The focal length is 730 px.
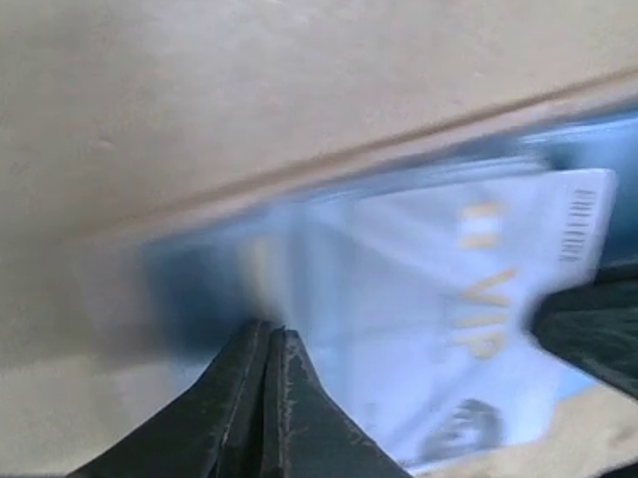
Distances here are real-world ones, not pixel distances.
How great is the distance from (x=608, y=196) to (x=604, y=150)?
0.039ft

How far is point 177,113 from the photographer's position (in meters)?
0.12

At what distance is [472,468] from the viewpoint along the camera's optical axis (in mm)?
243

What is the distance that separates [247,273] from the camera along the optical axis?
143mm

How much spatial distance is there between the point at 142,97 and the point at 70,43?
1.4 centimetres

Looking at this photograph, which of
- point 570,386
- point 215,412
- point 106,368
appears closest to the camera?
point 215,412

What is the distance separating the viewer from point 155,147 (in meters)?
0.12

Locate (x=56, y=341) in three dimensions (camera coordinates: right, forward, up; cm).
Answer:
(-5.0, 13.7, -1.9)

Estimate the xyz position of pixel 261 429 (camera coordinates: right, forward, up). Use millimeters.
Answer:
(-8, 97, -25)

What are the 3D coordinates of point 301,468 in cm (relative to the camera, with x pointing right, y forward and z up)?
(-0.2, 7.8, -2.4)

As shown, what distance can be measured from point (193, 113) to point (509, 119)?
0.07 m

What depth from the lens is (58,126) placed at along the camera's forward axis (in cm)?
11.1

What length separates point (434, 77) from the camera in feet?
0.44

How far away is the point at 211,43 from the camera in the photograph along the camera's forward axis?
112 millimetres

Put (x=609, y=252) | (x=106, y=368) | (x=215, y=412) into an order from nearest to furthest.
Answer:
(x=215, y=412)
(x=106, y=368)
(x=609, y=252)

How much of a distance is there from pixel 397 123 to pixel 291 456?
2.93 inches

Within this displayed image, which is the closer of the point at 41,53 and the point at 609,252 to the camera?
the point at 41,53

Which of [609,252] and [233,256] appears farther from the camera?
[609,252]

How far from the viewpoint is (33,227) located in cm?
12.0

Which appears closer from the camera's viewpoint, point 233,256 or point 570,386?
point 233,256

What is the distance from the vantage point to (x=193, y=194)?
0.13 meters

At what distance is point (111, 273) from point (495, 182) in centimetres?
7.7

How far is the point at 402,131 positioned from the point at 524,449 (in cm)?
15.2
